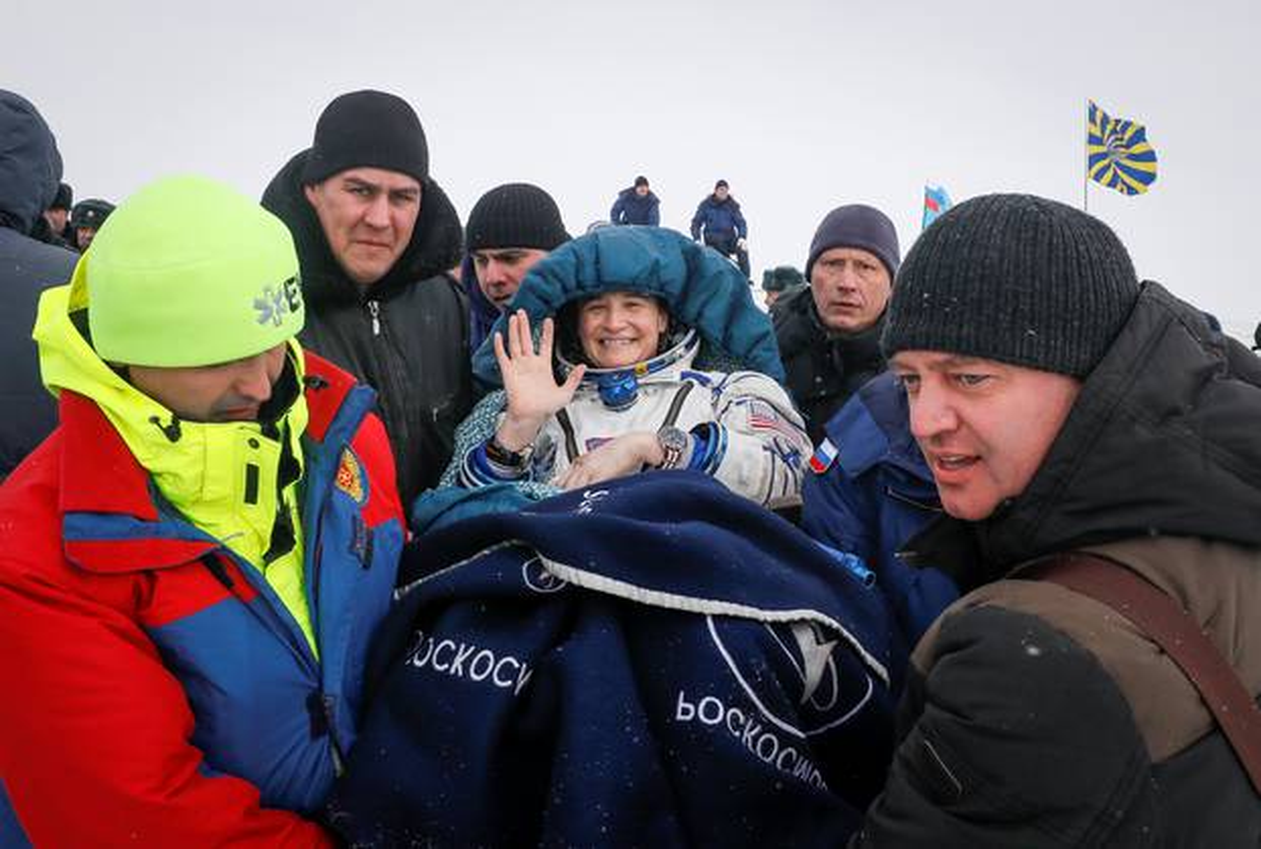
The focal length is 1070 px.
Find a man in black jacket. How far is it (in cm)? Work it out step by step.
Pixel: (382, 274)
Edge pixels: (341, 96), (430, 485)
Apparent size = √((430 - 341)² + (485 - 96)²) = 399 px
Real size ≈ 67.7 cm
Depth = focal length × real size / apparent size = 1070 × 67.7 / 399 = 181.6 cm
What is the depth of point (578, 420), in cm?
180.1
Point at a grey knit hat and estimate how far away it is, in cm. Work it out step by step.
Pixel: (1014, 286)
Edge pixels: (895, 290), (1138, 282)
Apparent size = √((1138 - 895)² + (290 - 282)²) = 243 px
Real size ≈ 24.3 cm
Depth = focal length × real size / apparent size = 1070 × 24.3 / 243 = 107.0 cm
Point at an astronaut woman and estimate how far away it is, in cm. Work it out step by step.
Pixel: (635, 373)
Edge pixels: (477, 365), (785, 394)
Apparent size = √((785 - 477)² + (394 - 365)²) = 309 px
Real size ≈ 52.3 cm
Depth = focal length × real size / apparent size = 1070 × 52.3 / 309 = 181.1 cm
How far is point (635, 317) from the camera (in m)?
1.839
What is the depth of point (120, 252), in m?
1.119
